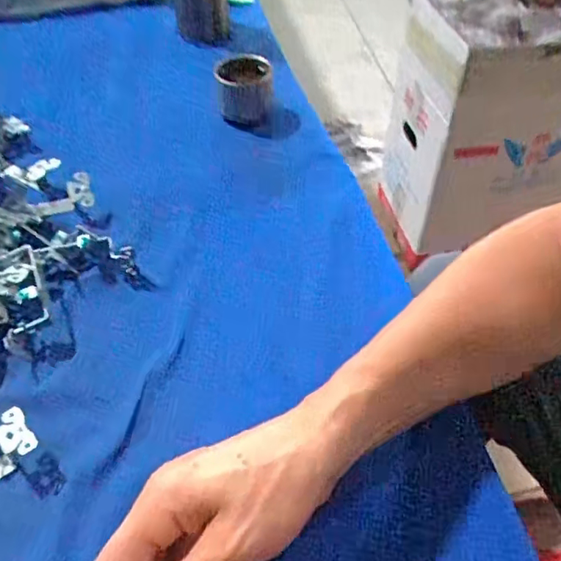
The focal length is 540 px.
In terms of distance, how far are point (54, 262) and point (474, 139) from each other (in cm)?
81.4

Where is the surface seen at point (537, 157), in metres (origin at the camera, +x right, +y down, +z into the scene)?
(0.509, -0.244, 1.078)

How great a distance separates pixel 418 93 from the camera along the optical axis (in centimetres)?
105.9

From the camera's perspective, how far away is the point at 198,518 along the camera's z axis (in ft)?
0.848

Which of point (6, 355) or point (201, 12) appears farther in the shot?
point (201, 12)

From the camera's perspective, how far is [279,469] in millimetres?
270

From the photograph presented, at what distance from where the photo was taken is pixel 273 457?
272 millimetres

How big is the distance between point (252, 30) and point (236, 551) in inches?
28.52

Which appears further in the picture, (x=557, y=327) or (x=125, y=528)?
(x=557, y=327)

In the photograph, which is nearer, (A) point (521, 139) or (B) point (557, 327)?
(B) point (557, 327)

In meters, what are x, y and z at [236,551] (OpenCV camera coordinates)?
(-0.021, 0.127, 0.254)

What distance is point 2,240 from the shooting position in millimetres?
451

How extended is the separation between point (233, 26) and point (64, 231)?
0.456 meters

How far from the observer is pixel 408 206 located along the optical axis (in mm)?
1355

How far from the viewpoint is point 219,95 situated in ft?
1.937

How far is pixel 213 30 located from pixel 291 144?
1.178 ft

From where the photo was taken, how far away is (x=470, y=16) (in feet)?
3.397

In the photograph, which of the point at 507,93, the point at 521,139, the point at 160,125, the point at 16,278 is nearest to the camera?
the point at 16,278

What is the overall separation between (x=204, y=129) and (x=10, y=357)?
0.344 metres

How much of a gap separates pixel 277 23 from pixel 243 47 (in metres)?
1.122

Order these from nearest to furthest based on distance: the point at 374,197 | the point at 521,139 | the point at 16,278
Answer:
the point at 16,278 → the point at 521,139 → the point at 374,197

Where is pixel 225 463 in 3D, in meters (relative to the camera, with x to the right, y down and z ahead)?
(-0.027, 0.091, 0.269)

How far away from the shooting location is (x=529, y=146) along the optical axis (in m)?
1.038
